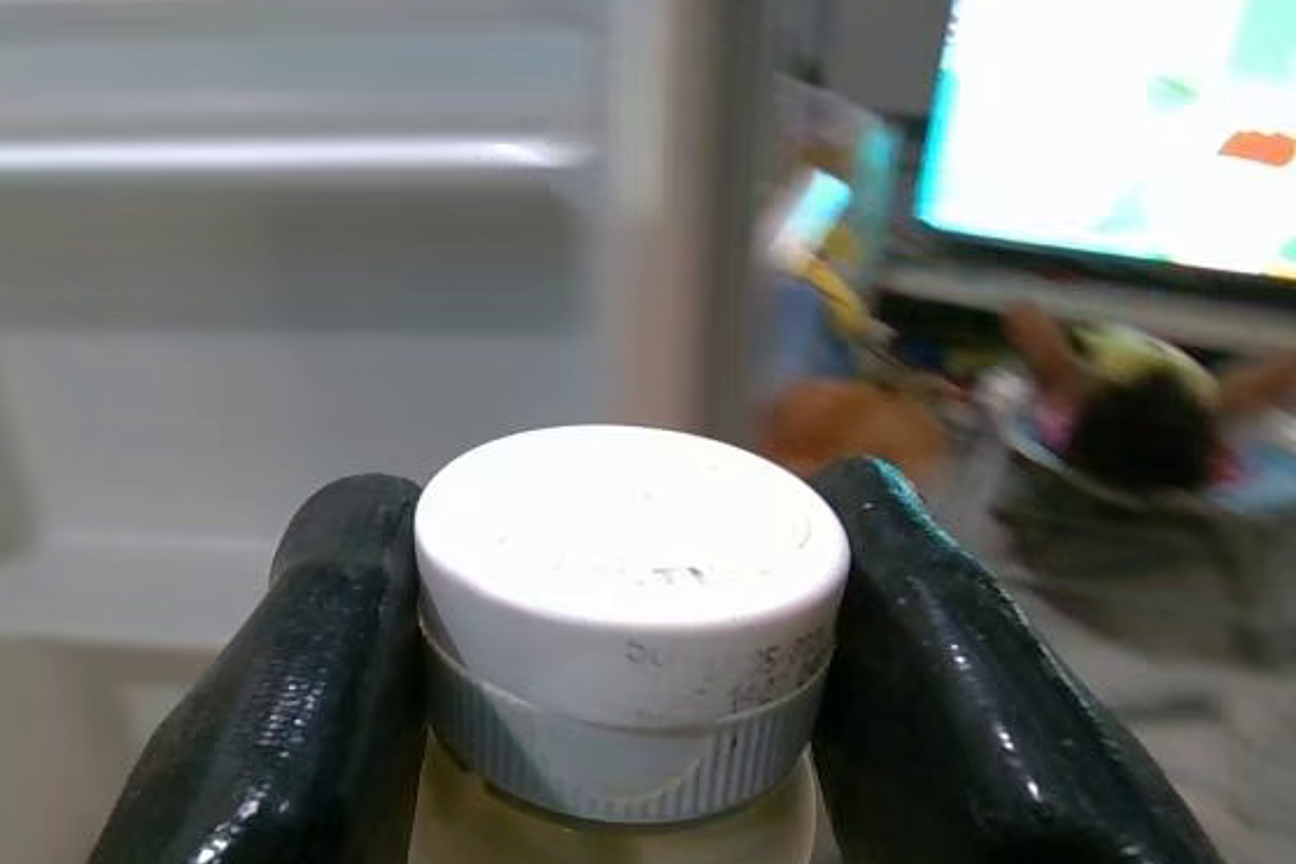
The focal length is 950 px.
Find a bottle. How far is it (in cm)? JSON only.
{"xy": [630, 583], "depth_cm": 7.1}
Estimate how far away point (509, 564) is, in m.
0.073
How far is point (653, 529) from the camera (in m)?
0.078
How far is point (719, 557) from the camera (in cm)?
7.5
